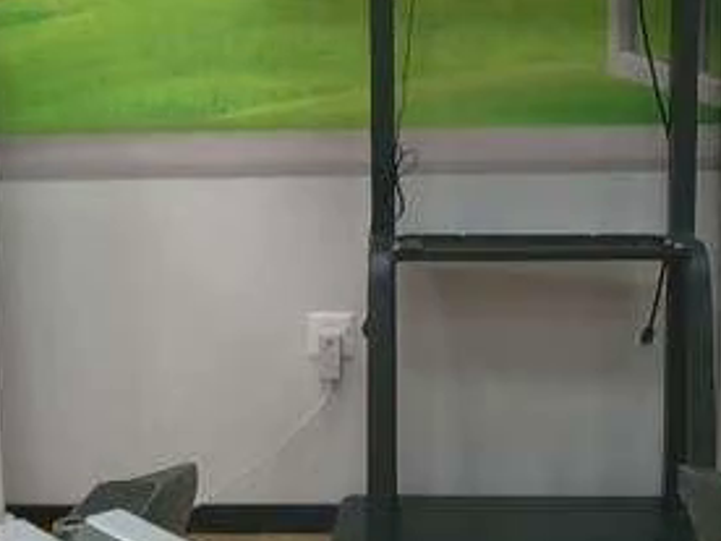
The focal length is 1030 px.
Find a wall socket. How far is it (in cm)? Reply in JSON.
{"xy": [330, 333], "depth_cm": 192.3}
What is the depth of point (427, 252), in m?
1.632
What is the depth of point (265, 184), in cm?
190.5
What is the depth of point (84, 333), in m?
1.946
